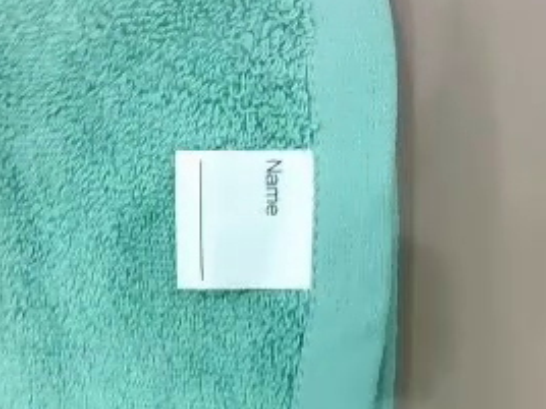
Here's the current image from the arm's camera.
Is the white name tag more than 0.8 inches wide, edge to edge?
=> yes
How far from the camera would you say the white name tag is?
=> 6.8 inches
